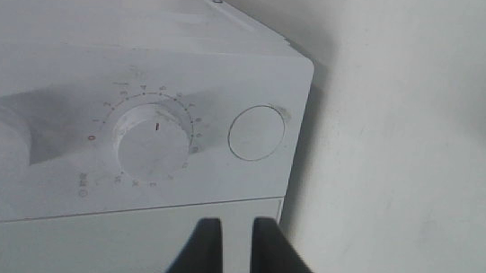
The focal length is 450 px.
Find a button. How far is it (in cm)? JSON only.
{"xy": [257, 133], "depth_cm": 26.1}
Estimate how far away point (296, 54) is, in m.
0.259
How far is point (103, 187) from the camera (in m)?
0.241
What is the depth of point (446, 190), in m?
0.190
